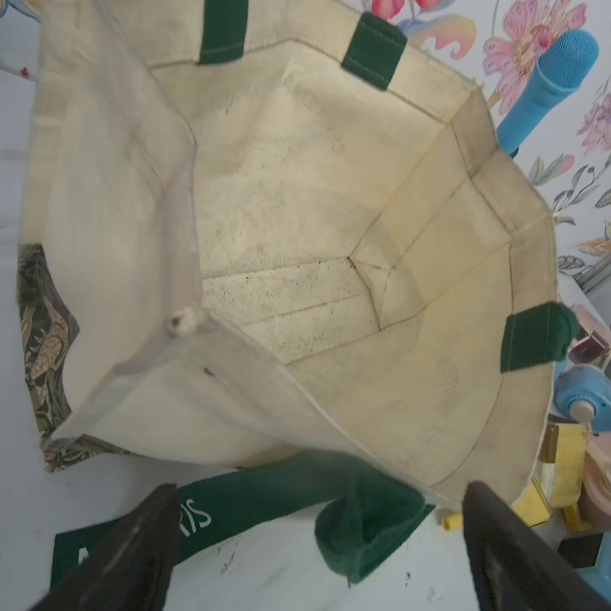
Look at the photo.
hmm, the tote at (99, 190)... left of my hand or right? Left!
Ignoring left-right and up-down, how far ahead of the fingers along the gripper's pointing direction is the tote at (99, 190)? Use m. Roughly 0.083 meters.
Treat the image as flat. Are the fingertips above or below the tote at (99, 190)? In the image, the fingertips are below the tote at (99, 190).
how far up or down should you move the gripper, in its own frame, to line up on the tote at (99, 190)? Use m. Estimate: 0.063 meters up.
